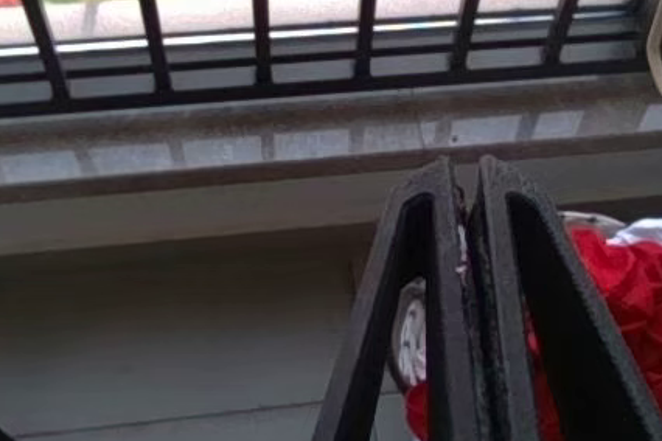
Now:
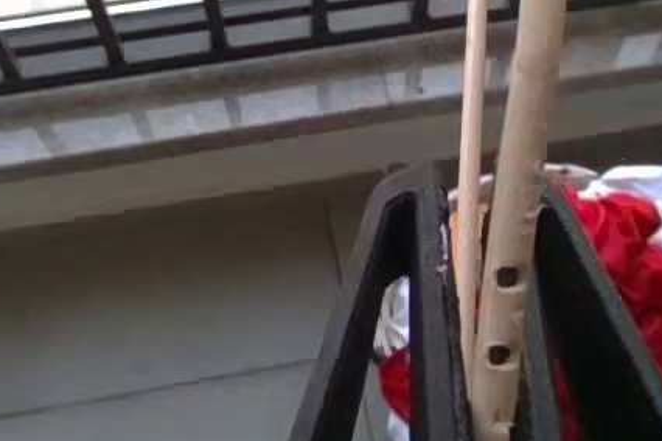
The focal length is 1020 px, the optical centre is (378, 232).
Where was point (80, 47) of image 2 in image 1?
[130, 73]
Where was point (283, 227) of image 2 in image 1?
[306, 270]
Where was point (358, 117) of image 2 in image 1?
[390, 160]
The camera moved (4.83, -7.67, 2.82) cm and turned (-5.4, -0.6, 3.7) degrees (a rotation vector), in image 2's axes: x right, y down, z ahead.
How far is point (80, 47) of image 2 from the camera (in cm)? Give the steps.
Same point in image 1: (130, 73)
Lens distortion: small
With the camera's turn undone = (130, 73) rotated by (5.4, 0.6, -3.7) degrees = (124, -10)
Disparity in y = -10 - 47 = -57 px
Pixels from centre = -10 - 232 = -242 px
Depth = (focal length × move down - pixels from centre × move ahead) / disparity = (1020 × (-7.67) - (-242) × 2.82) / (-57) = (-7823.4 - (-682.44)) / (-57) = -7140.96 / (-57) = 125.3 cm
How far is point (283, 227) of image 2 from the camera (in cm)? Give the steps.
Same point in image 1: (306, 270)
Lens distortion: small
With the camera's turn undone = (306, 270) rotated by (5.4, 0.6, -3.7) degrees = (316, 178)
Disparity in y = 178 - 227 = -49 px
Pixels from centre = 178 - 232 = -54 px
Depth = (focal length × move down - pixels from centre × move ahead) / disparity = (1020 × (-7.67) - (-54) × 2.82) / (-49) = (-7823.4 - (-152.28)) / (-49) = -7671.12 / (-49) = 156.6 cm
